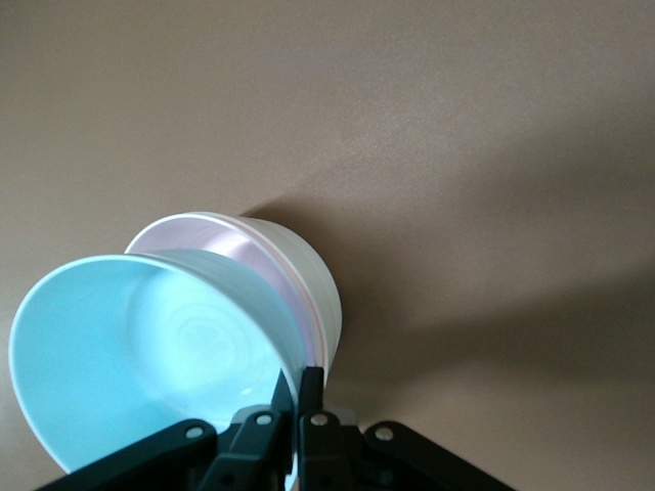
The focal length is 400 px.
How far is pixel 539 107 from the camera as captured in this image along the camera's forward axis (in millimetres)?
159

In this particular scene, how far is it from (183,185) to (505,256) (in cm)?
18.4

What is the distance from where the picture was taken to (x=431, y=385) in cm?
20.3

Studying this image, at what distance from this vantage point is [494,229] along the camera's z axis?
17.5cm

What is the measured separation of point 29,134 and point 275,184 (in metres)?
0.214

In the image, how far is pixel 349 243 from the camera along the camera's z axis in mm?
205

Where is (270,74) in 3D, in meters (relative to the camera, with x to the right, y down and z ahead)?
(-0.031, -0.089, 0.203)

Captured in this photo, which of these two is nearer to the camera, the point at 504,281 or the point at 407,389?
the point at 504,281

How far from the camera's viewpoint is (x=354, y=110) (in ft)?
0.622

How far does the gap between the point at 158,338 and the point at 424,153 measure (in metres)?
0.150

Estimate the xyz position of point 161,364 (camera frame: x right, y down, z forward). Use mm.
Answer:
(-80, 56, 188)

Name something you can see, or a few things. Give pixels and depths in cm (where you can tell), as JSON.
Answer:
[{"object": "white bowl", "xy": [312, 282], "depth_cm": 18.7}, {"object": "pale pink bowl", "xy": [230, 252]}, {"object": "light blue bowl", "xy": [144, 348], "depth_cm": 18.6}]

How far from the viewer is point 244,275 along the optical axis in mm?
152

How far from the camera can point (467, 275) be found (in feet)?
0.604

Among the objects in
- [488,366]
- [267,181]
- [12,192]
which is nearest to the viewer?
[488,366]

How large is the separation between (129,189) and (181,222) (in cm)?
7.6

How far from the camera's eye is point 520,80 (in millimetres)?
159

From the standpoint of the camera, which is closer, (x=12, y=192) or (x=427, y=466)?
(x=427, y=466)
